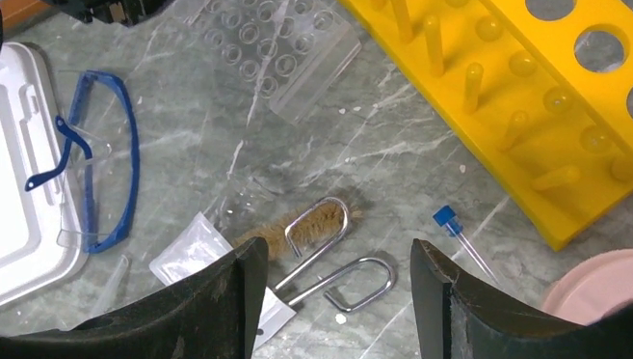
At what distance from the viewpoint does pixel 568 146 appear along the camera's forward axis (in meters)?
0.238

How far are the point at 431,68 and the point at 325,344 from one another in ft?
0.649

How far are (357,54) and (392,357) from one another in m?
0.212

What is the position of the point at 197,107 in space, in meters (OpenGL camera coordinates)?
(-0.093, 0.056, -0.341)

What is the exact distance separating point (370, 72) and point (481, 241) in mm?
139

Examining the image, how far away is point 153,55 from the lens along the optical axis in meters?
0.360

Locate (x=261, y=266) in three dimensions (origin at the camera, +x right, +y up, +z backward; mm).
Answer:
(-20, -33, -158)

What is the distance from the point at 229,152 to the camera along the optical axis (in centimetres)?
32.7

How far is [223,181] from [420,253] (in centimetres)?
22.5

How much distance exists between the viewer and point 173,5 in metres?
0.359

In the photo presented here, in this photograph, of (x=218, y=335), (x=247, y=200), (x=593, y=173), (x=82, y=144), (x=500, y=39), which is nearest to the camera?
(x=218, y=335)

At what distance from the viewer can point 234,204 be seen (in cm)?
31.9

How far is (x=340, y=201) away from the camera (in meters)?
0.275

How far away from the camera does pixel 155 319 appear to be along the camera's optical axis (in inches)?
3.20

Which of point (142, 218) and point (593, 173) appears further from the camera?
point (142, 218)

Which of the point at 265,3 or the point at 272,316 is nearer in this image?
the point at 272,316

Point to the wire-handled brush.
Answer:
(319, 231)

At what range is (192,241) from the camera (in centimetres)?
29.5
